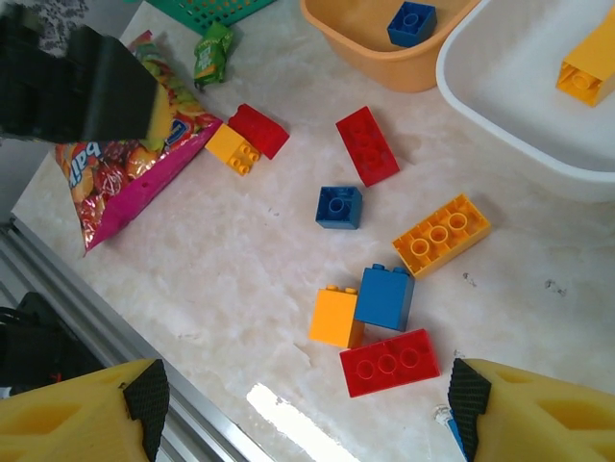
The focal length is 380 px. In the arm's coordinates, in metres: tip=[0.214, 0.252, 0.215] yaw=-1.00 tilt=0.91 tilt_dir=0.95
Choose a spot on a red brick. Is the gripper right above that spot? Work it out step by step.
Red brick: at (389, 362)
Where the gripper would land: (426, 379)
Gap right in the image ≈ -0.023 m
Gap up in the image ≈ 0.012 m
Image right, in the arm's axes = (cos(yaw), sin(yaw)) = (cos(-1.00), sin(-1.00)) = (0.540, -0.841)
Image up, in the arm's axes = (-sin(yaw), cos(yaw)) = (0.841, 0.540)
Move = gap right × image right + gap up × image up = -0.023 × (0.540, -0.841) + 0.012 × (0.841, 0.540) = (-0.002, 0.026) m
New position = tip + move = (0.214, 0.252) + (-0.002, 0.026) = (0.212, 0.278) m
Distance to move = √((-0.002)² + 0.026²) = 0.026 m
Lined up (within 0.02 m)? 0.026 ≥ 0.02, so no
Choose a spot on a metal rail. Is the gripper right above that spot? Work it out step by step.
Metal rail: at (123, 334)
Where the gripper would land: (426, 379)
Gap right in the image ≈ -0.320 m
Gap up in the image ≈ 0.047 m
Image right, in the arm's axes = (cos(yaw), sin(yaw)) = (cos(-1.00), sin(-1.00)) = (0.540, -0.841)
Image up, in the arm's axes = (-sin(yaw), cos(yaw)) = (0.841, 0.540)
Move = gap right × image right + gap up × image up = -0.320 × (0.540, -0.841) + 0.047 × (0.841, 0.540) = (-0.133, 0.294) m
New position = tip + move = (0.214, 0.252) + (-0.133, 0.294) = (0.081, 0.546) m
Distance to move = √((-0.133)² + 0.294²) = 0.323 m
Lined up (within 0.02 m)? 0.323 ≥ 0.02, so no
